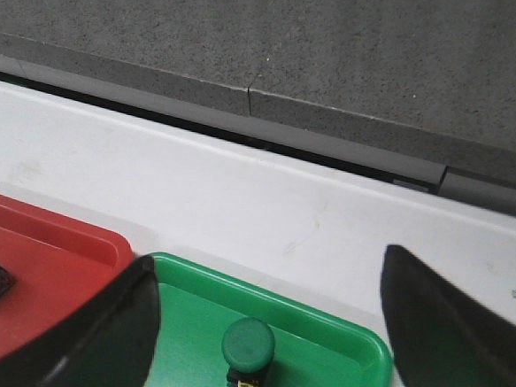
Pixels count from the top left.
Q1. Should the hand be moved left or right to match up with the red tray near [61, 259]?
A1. left

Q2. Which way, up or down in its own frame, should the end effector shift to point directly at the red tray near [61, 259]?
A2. down

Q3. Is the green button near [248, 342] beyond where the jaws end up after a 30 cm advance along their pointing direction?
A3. no

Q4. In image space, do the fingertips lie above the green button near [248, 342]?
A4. yes

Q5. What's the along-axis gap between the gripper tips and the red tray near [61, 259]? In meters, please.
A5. approximately 0.293 m

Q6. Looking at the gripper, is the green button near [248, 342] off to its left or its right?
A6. left

